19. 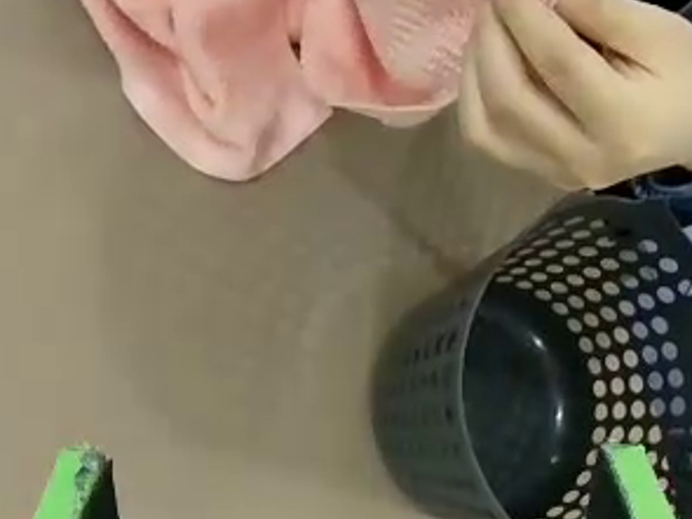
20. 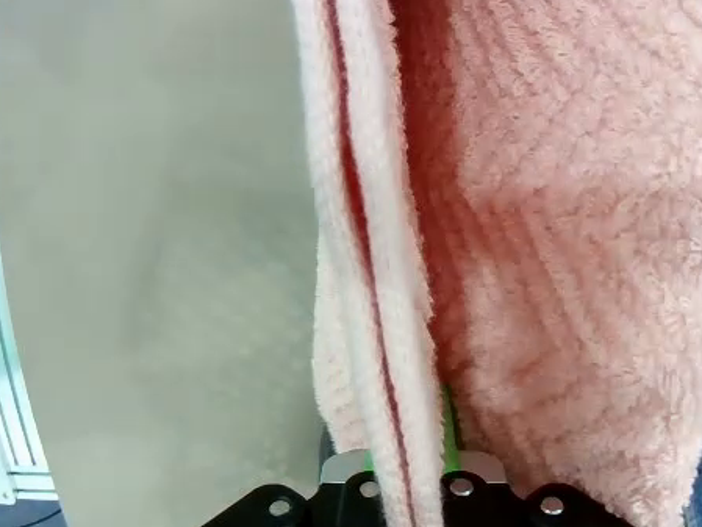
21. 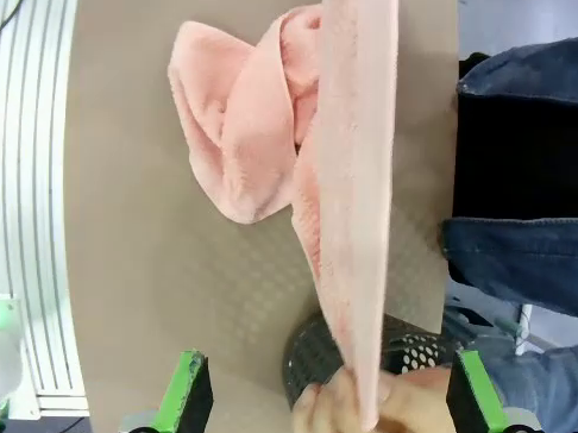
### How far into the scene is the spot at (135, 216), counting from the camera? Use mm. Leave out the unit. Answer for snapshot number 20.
492

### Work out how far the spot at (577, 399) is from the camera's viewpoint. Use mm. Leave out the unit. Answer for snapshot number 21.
318

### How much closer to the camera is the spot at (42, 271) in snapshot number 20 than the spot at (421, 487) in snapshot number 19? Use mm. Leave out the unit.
113

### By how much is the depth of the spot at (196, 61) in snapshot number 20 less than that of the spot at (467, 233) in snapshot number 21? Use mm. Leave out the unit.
132

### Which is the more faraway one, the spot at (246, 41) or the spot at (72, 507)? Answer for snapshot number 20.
spot at (72, 507)

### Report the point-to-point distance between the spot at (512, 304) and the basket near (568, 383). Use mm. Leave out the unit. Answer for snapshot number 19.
90

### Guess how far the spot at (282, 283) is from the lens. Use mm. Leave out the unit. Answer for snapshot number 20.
529

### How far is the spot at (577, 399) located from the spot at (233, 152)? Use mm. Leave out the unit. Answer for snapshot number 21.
473

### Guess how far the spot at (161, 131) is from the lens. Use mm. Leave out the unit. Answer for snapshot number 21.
556

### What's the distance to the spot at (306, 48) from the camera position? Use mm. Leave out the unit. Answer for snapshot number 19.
662

